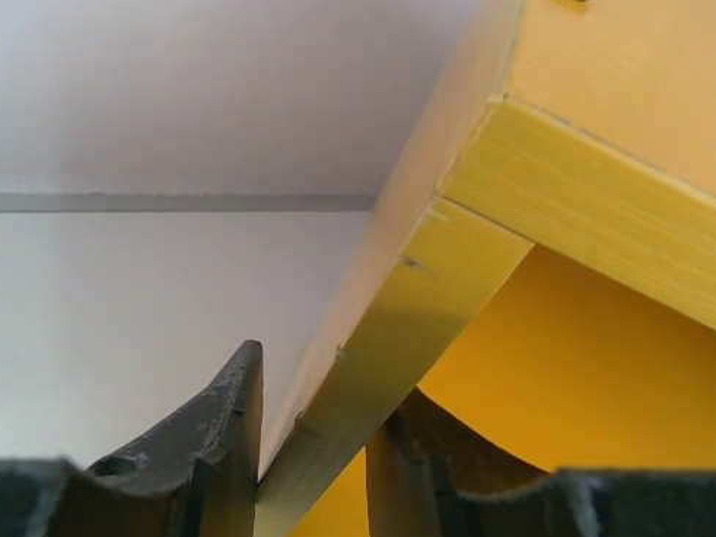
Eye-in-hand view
the point at x=363, y=419 vs the point at x=260, y=162 farther: point at x=260, y=162
the point at x=403, y=343 observed depth (inches): 3.2
depth offset the point at x=150, y=165 relative to the point at x=96, y=423 (inches): 5.7
sensor-to-point at x=134, y=155 distance (inches): 19.2
